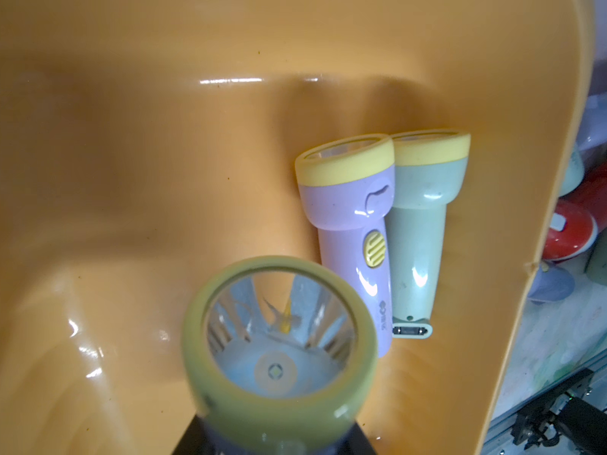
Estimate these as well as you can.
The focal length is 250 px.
**Who's closer to the camera, point (52, 172) or point (257, 24)?**
point (52, 172)

**What is the true 3D distance from point (225, 196) to point (62, 102) (cm)?**
7.3 cm

**Depth estimate for point (62, 102), please. Use cm.**
9.1 cm

**For this image, determine the depth of point (469, 134). Use cm.**
14.3 cm

**How far from the camera would you say point (225, 196) is (cm)?**
13.1 cm

